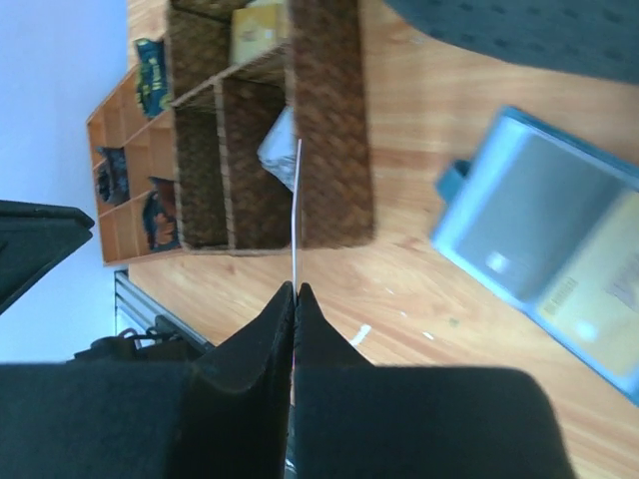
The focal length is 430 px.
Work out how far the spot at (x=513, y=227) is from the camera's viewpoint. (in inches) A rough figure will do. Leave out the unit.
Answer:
10
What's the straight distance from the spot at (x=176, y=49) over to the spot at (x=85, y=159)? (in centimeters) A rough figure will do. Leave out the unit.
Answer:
41
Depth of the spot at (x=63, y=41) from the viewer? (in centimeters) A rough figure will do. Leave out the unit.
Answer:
68
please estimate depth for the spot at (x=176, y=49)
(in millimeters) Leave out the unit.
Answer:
435
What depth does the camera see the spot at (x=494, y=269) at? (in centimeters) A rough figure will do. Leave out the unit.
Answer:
27
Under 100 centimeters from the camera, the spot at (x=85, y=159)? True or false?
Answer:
True
